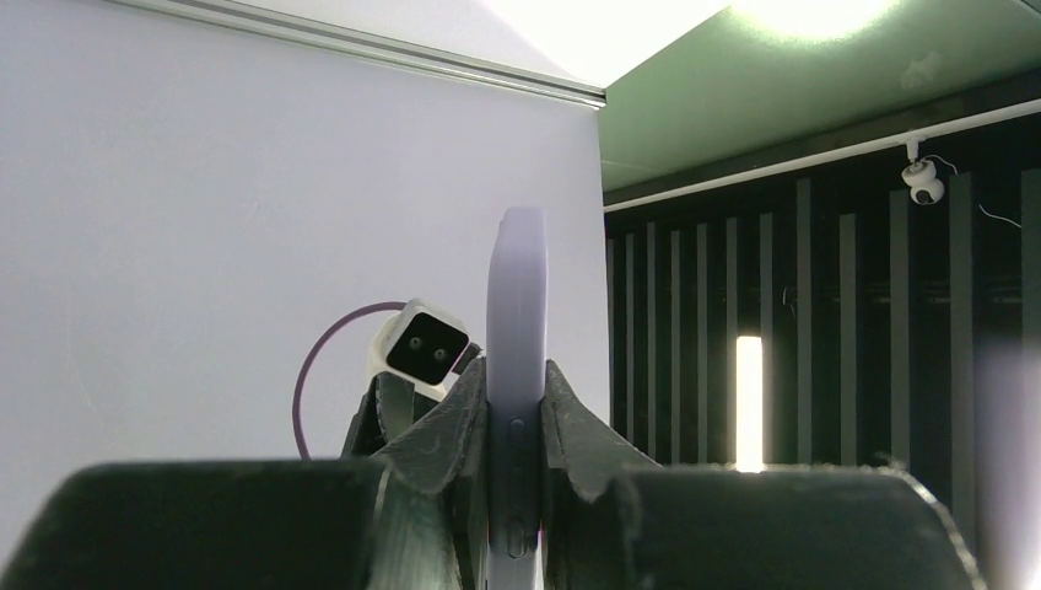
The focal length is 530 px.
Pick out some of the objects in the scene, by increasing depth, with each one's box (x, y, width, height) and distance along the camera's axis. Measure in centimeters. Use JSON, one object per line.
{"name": "white security camera", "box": [901, 160, 44, 45], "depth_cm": 152.6}
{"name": "white tube light", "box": [734, 337, 30, 135], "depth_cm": 208.5}

